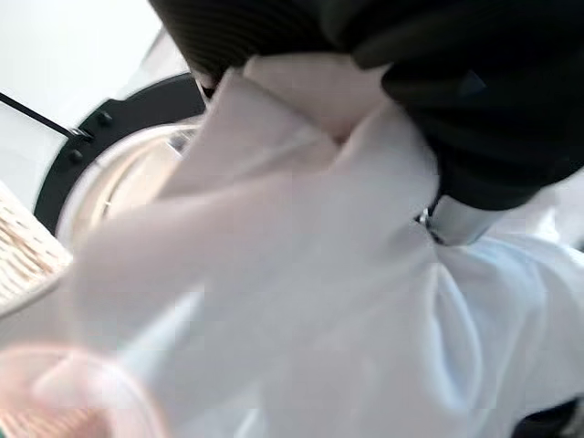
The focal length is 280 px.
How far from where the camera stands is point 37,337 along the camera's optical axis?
82 millimetres

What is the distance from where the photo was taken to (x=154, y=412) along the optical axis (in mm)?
88

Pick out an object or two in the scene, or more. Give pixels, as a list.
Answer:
- white cloth (319, 275)

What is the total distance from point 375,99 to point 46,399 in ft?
0.426

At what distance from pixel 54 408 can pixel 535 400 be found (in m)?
0.183

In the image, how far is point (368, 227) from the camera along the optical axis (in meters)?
0.096

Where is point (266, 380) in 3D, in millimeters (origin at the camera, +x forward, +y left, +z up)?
(105, 11, -53)

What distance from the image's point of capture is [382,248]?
0.324 feet

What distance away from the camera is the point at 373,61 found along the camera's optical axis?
72mm

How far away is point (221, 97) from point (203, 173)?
24mm

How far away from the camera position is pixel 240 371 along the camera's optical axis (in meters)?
0.104

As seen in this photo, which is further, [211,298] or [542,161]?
[211,298]

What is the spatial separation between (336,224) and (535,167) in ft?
0.173

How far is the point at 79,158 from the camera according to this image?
369mm

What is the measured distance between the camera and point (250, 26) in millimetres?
68

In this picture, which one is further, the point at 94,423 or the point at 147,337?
the point at 94,423

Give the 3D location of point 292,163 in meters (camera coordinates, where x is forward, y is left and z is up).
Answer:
(0.098, 0.002, 0.024)

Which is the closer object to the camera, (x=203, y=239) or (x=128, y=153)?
(x=203, y=239)
